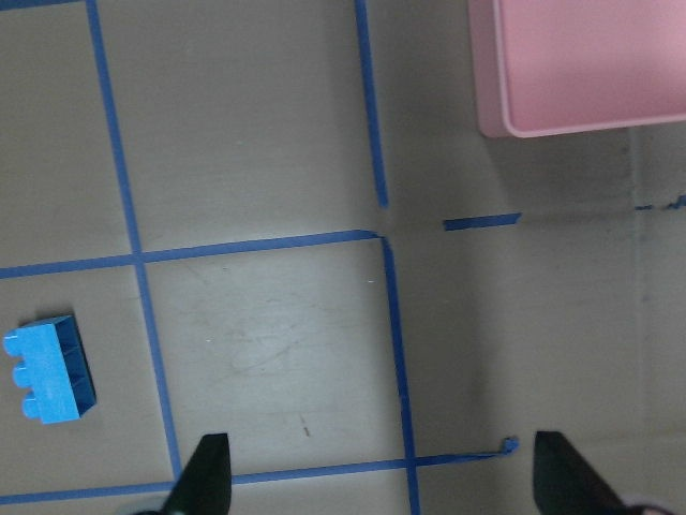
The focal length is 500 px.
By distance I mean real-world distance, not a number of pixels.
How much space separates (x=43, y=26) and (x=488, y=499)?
0.629 meters

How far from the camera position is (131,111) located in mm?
456

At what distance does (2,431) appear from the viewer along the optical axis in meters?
0.506

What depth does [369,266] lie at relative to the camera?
480 mm

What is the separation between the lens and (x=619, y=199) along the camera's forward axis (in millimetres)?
473

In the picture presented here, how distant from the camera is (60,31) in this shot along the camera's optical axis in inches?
17.51

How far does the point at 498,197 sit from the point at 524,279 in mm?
84

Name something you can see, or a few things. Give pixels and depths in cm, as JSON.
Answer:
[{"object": "blue block", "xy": [49, 370], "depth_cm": 46.4}]

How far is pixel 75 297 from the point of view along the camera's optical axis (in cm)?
48.4

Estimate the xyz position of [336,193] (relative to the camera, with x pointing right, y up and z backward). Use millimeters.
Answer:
(-9, 62, -470)

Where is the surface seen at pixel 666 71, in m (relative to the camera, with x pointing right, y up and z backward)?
(0.294, 0.173, -0.454)

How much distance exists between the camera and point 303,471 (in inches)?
20.17

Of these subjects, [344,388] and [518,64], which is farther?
[344,388]

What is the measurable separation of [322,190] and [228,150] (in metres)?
0.094

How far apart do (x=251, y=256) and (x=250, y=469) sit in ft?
0.726

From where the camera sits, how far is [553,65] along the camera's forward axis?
45.3 cm

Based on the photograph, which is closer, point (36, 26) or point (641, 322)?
point (36, 26)
